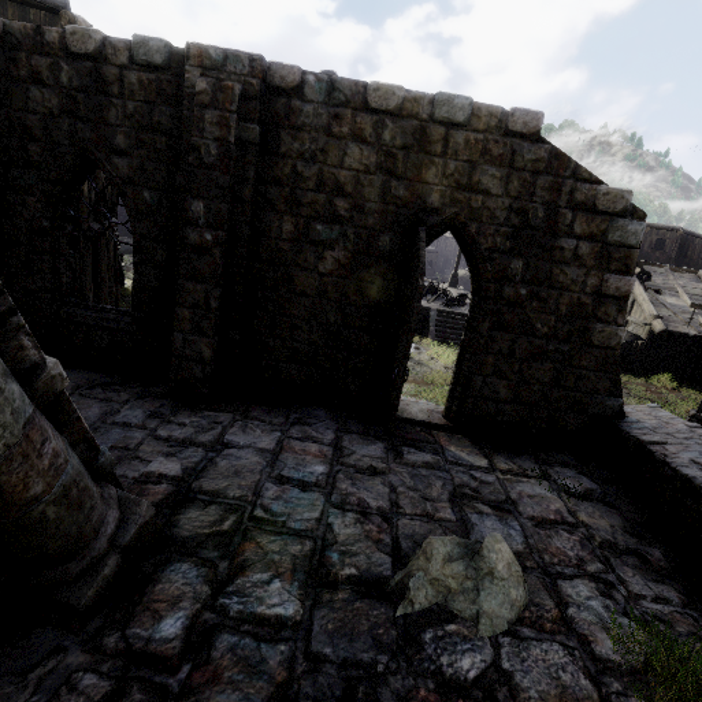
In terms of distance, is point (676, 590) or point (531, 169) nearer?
point (676, 590)

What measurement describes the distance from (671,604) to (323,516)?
4361mm

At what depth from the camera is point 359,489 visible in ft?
21.4

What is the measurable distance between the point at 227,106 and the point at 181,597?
7008mm

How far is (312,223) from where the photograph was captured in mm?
8012

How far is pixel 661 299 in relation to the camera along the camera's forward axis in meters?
24.4

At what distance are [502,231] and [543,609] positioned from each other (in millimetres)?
5872

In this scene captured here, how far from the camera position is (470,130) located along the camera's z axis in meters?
7.42

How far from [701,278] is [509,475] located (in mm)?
27028

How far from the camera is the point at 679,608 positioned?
17.4 feet

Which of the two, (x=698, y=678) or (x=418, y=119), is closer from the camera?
(x=698, y=678)

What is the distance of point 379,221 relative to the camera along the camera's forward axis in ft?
26.0

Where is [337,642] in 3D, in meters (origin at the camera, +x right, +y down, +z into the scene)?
(-0.13, 2.74, 4.16)

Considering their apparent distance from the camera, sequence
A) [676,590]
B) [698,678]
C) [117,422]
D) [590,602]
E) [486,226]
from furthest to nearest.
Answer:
[486,226] → [117,422] → [676,590] → [590,602] → [698,678]

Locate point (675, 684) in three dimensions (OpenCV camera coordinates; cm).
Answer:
(312, 321, 425)

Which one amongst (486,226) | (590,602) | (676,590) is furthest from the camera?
(486,226)

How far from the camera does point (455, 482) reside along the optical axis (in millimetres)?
7168

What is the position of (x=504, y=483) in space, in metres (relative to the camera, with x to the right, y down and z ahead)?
(2.58, 2.22, 7.39)

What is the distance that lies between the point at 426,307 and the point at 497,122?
16.3 metres

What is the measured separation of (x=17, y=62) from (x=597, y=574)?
12075 mm

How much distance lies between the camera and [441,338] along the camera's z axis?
75.2 ft

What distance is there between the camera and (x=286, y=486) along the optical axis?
627 centimetres

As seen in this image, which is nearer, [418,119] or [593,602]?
[593,602]
